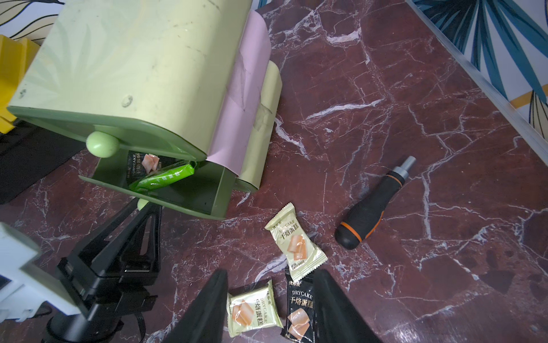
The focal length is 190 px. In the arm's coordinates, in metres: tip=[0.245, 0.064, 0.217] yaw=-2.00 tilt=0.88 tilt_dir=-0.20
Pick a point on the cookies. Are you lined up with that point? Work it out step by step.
Cookies: pixel (296, 243)
Where the gripper would land if lowered vertically: (306, 262)
Gap right in the picture: about -0.013 m
Gap up in the picture: about 0.024 m
Picture right, in the arm's axes = (cos(yaw), sin(yaw)) = (cos(-2.00), sin(-2.00)) = (-0.416, -0.909)
Picture up, in the arm's axes = (-sin(yaw), cos(yaw)) = (0.909, -0.416)
Move = gap right * picture right + gap up * picture up = -0.013 * (-0.416, -0.909) + 0.024 * (0.909, -0.416) = (0.027, 0.002) m
New position = tip + move = (0.245, 0.064) + (0.027, 0.002) = (0.272, 0.066) m
Length of the move = sqrt(0.027^2 + 0.002^2) = 0.027 m
Lined up (within 0.02 m)? 0.027 >= 0.02, so no
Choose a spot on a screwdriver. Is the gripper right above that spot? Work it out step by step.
Screwdriver: pixel (365, 214)
Where the gripper would land if lowered vertically: (306, 262)
Gap right in the picture: about 0.080 m
Gap up in the picture: about 0.055 m
Picture right, in the arm's axes = (cos(yaw), sin(yaw)) = (cos(-2.00), sin(-2.00)) = (-0.416, -0.909)
Picture up, in the arm's axes = (-sin(yaw), cos(yaw)) = (0.909, -0.416)
Move = gap right * picture right + gap up * picture up = 0.080 * (-0.416, -0.909) + 0.055 * (0.909, -0.416) = (0.017, -0.096) m
New position = tip + move = (0.245, 0.064) + (0.017, -0.096) = (0.262, -0.032) m
Length of the move = sqrt(0.017^2 + (-0.096)^2) = 0.097 m
Lined up (within 0.02 m)? 0.097 >= 0.02, so no
